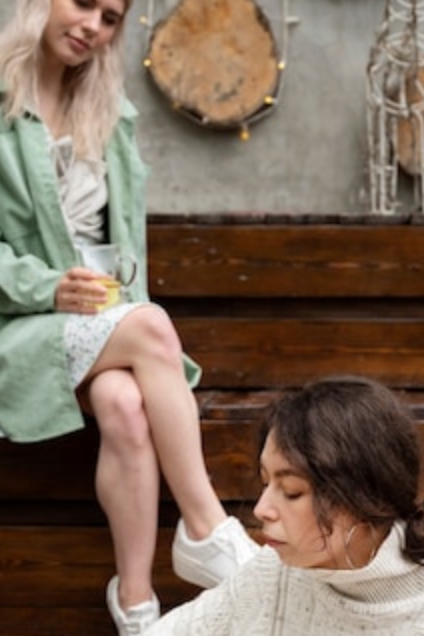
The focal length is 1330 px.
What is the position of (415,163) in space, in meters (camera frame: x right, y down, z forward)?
(0.65, -0.50, 4.30)

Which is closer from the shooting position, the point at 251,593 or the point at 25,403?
the point at 251,593

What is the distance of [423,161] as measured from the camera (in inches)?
162

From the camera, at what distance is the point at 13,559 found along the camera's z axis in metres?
2.61

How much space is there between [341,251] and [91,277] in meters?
0.94

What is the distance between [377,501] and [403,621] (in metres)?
0.17

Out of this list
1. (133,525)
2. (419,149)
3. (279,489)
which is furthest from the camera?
(419,149)

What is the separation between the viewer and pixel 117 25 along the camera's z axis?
9.44 ft

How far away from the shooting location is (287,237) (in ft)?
11.0

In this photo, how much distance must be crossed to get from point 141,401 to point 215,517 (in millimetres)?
254

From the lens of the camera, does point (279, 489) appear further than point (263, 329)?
No

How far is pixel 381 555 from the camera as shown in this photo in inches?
63.3

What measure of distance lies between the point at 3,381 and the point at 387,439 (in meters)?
1.21

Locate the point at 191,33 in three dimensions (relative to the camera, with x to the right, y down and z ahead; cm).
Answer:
(-7, -92, 442)

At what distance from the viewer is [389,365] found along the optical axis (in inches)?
129

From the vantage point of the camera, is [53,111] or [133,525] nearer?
[133,525]

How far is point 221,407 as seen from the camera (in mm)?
2673

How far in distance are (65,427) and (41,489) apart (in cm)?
17

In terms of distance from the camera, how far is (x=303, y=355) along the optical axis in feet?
10.8

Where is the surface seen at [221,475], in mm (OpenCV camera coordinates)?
(17, 310, 2621)

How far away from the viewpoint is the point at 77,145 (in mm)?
2879

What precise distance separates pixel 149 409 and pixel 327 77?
2278mm

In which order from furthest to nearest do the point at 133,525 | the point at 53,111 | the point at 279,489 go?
the point at 53,111 → the point at 133,525 → the point at 279,489
